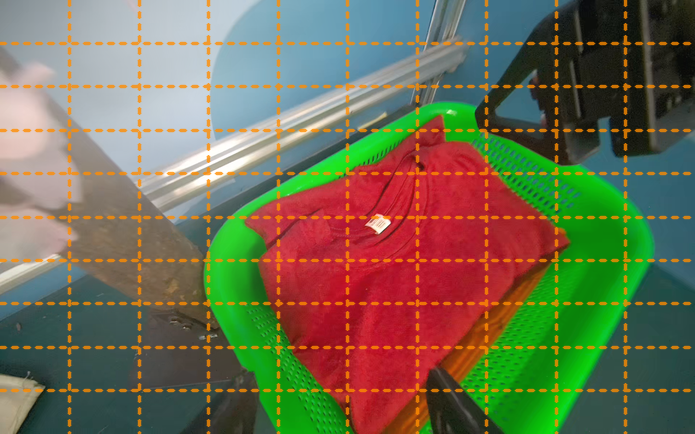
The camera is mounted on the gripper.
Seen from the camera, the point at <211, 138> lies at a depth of 11.5 inches.
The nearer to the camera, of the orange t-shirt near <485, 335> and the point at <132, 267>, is the point at <132, 267>.
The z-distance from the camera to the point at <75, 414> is 8.6 inches.
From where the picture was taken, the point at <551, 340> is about 8.1 inches away.
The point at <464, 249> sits 11.0 inches from the camera.
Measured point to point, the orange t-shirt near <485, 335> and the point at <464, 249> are 3.4 inches apart.
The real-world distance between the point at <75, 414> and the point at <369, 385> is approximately 10.5 inches.
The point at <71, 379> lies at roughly 9.1 inches from the camera.
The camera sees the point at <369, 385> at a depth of 8.3 inches.
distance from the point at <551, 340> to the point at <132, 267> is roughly 12.2 inches
